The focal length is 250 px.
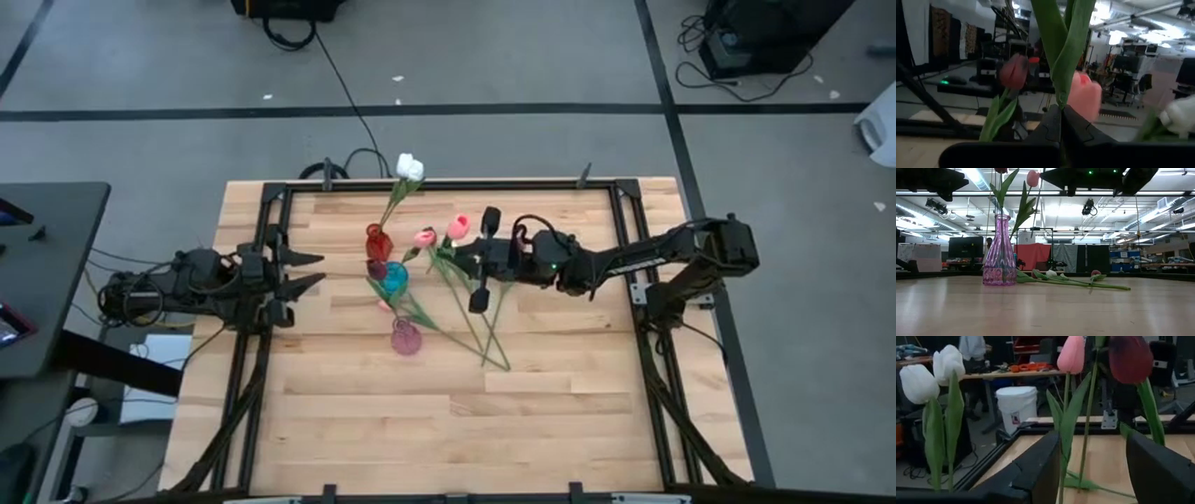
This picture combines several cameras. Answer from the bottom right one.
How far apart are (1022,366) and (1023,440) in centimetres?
238.5

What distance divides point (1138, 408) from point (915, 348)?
4.01m

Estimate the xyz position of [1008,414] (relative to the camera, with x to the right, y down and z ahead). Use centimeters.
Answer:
(-39.3, -6.8, 277.0)

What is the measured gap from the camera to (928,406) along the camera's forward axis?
0.28m

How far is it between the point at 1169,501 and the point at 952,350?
0.963 feet

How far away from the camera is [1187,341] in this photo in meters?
2.69

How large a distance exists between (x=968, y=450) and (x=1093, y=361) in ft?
8.70

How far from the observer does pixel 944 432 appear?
0.29 metres

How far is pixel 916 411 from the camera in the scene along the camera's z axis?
2.68 meters

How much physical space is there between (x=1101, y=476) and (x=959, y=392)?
40.4cm

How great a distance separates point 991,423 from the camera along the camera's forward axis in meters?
3.61

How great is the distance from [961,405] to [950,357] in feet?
0.18

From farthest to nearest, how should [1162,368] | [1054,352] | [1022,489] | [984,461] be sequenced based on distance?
1. [984,461]
2. [1054,352]
3. [1162,368]
4. [1022,489]

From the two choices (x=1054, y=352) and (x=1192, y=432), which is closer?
(x=1054, y=352)

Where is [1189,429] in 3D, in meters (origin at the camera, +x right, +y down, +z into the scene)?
(0.444, 0.031, 0.717)

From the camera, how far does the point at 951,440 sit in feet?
0.95

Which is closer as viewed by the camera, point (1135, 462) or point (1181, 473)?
point (1181, 473)

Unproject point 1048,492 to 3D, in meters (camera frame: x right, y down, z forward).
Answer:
(0.001, 0.022, 0.080)

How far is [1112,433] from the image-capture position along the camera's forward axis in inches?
31.25

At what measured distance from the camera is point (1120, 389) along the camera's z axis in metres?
0.72

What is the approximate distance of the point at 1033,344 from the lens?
12.580ft

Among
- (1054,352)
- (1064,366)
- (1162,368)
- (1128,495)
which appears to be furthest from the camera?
(1128,495)
